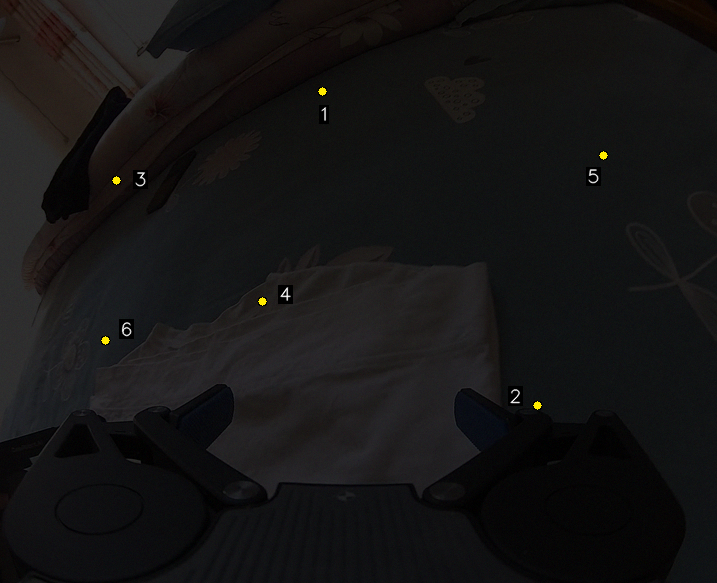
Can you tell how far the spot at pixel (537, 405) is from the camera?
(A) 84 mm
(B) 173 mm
B
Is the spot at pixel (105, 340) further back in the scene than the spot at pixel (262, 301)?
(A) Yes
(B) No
A
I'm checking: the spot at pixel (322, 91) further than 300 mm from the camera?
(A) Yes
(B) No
A
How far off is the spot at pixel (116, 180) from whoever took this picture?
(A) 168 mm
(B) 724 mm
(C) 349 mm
B
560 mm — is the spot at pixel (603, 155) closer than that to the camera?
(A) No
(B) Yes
B
